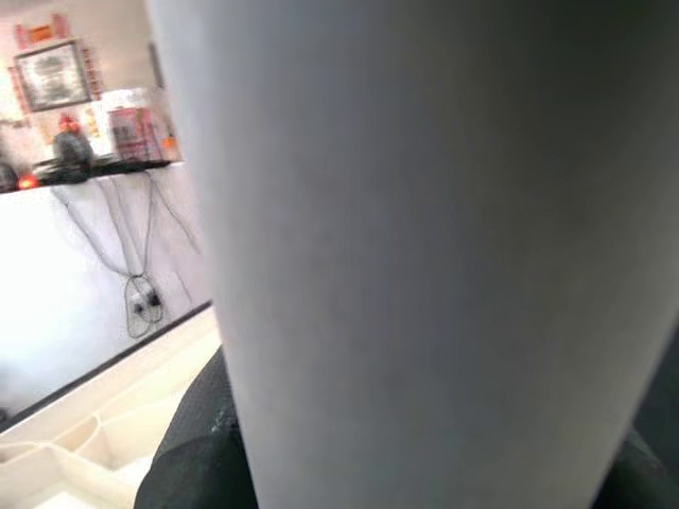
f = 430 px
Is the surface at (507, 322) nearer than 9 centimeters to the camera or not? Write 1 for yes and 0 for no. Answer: 1
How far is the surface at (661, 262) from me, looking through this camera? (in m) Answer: Its depth is about 0.049 meters.
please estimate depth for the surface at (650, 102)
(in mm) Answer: Roughly 40 millimeters.
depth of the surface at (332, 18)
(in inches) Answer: 1.5 inches.
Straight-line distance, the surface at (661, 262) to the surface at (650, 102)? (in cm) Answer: I get 1.9 centimeters.
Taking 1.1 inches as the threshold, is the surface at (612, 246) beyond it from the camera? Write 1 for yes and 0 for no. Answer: 1
